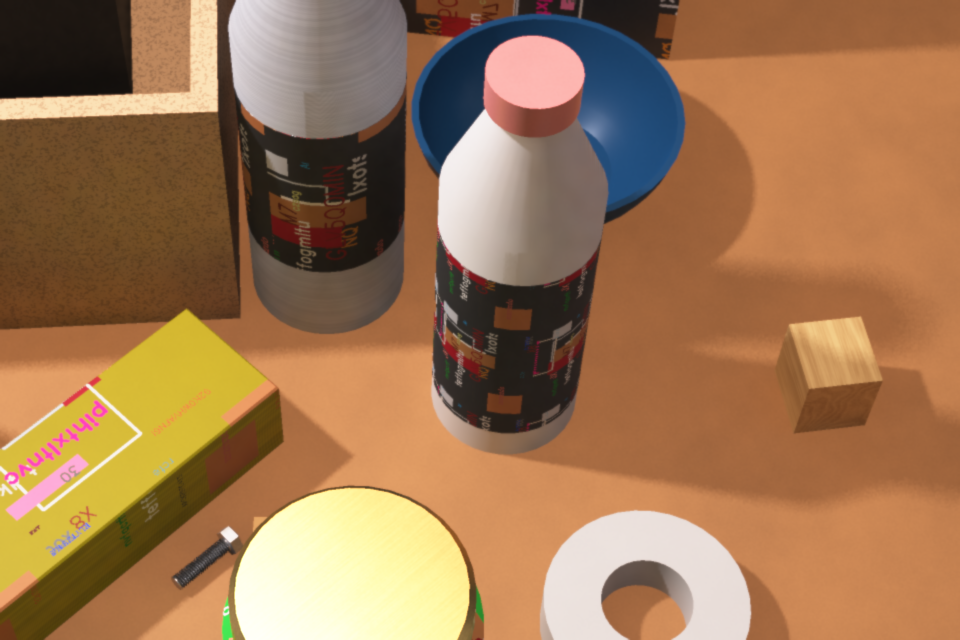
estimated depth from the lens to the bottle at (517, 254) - 57.5 cm
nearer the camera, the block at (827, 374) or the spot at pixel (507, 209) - the spot at pixel (507, 209)
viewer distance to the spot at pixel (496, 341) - 61.6 cm
